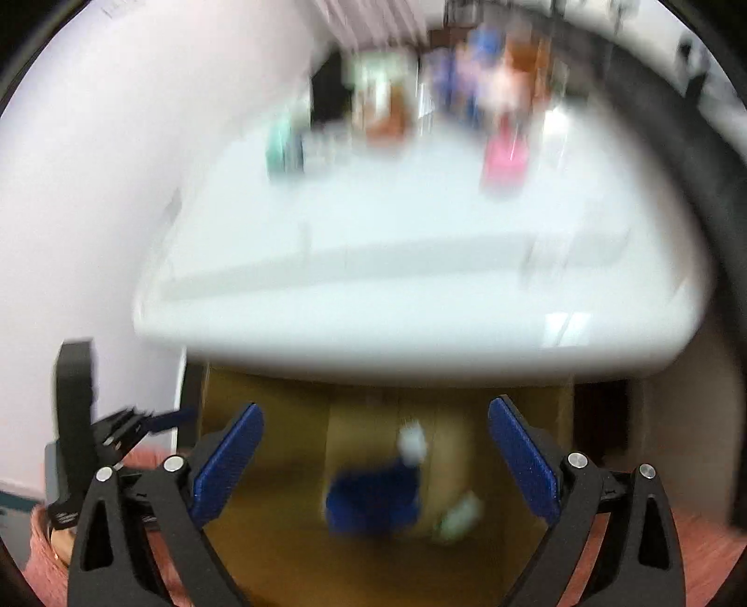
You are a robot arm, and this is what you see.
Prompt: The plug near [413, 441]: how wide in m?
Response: approx. 0.05 m

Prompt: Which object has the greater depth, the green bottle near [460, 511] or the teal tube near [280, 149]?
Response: the green bottle

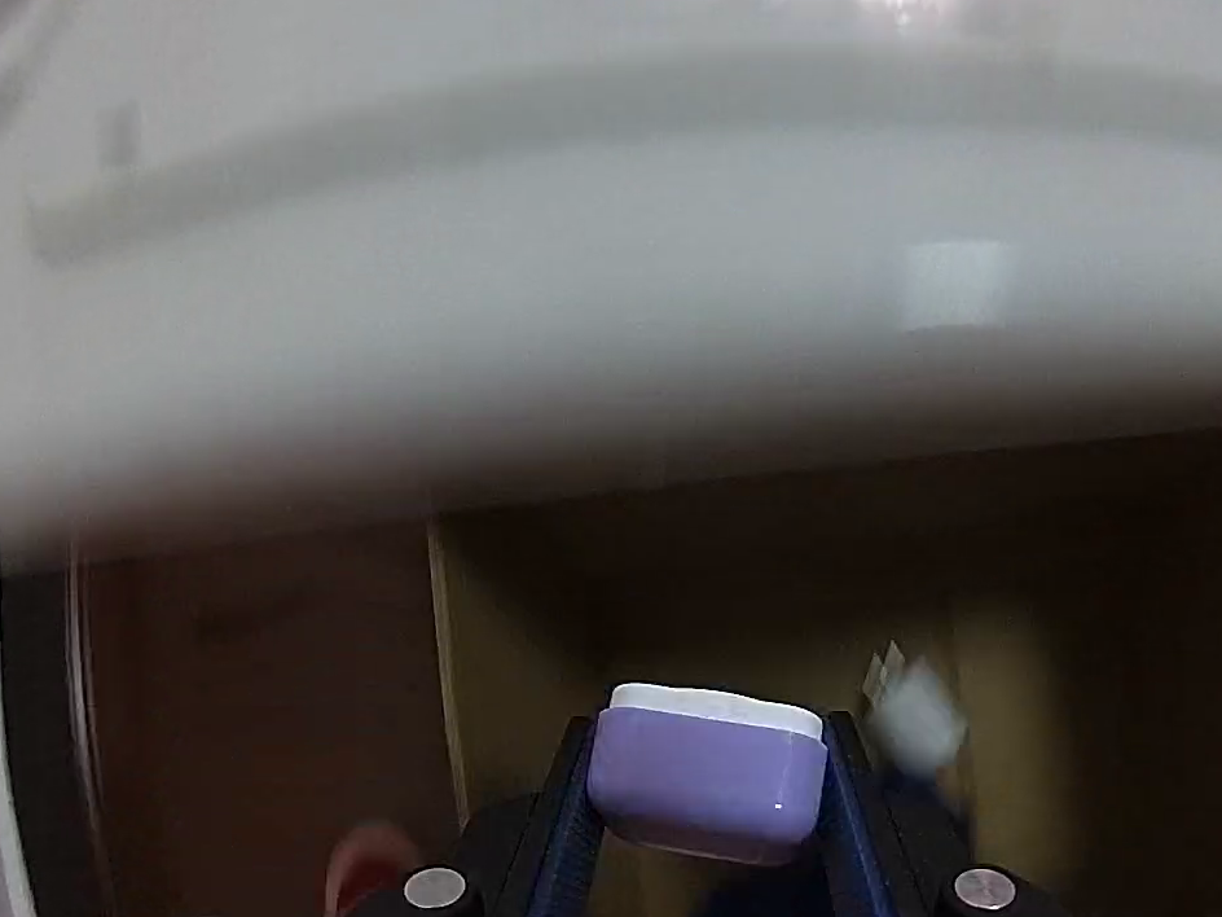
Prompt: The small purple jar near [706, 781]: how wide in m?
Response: approx. 0.03 m

